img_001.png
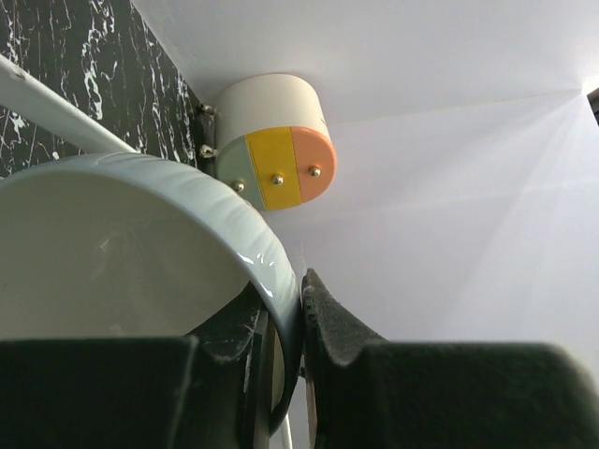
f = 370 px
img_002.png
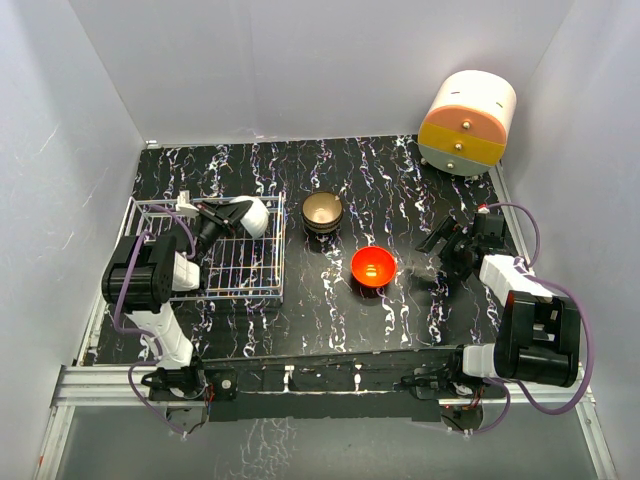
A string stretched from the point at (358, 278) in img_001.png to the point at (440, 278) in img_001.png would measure 19 cm.
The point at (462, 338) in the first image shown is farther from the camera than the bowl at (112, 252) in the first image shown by 70 cm.
